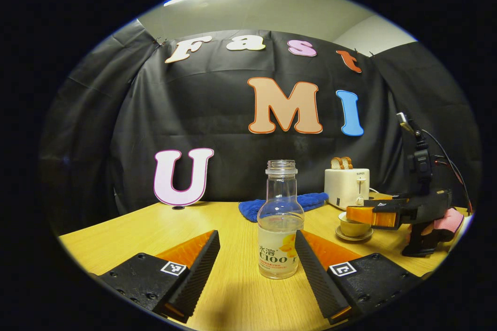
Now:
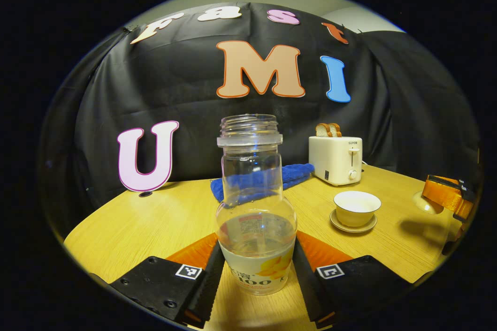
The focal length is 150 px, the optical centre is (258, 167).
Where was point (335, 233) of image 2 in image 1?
[339, 241]
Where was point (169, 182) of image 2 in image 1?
[200, 201]
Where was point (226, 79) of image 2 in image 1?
[257, 116]
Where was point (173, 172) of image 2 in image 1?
[205, 193]
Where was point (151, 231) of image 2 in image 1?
[187, 235]
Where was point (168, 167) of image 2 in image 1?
[202, 187]
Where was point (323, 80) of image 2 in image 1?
[339, 115]
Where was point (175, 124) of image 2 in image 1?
[211, 152]
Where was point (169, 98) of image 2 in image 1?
[206, 128]
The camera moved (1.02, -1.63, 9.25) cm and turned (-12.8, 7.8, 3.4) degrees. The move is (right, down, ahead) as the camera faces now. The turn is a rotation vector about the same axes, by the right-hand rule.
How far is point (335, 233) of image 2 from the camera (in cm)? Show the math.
Match in image 1: (339, 241)
Lens distortion: too large to triangulate
Estimated depth ≈ 20.3 cm
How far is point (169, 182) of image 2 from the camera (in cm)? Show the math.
Match in image 1: (200, 201)
Lens distortion: too large to triangulate
Estimated depth ≈ 54.8 cm
